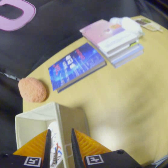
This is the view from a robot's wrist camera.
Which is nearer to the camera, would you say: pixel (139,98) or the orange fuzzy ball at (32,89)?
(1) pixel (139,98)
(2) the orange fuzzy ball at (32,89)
1
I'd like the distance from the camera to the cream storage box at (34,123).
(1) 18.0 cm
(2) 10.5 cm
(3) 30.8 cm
3
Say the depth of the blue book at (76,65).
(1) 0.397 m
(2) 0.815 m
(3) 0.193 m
1
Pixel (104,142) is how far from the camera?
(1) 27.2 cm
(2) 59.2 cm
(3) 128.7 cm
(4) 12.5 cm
1
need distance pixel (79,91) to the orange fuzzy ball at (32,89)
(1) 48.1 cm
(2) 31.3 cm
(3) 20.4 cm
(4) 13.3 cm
3
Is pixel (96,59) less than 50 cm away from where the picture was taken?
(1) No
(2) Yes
2
